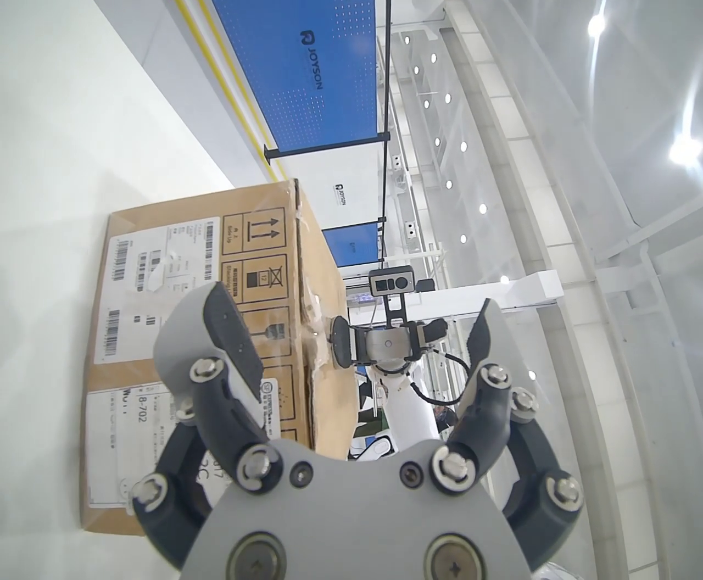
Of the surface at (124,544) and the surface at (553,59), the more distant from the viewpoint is the surface at (553,59).
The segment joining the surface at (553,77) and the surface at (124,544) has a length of 6.79m.
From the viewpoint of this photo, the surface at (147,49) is 1.04m away.
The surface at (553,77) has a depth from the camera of 4.28m.
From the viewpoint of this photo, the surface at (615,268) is 3.98m away.
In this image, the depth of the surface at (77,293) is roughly 0.18m.
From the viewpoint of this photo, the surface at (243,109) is 1.92m away.
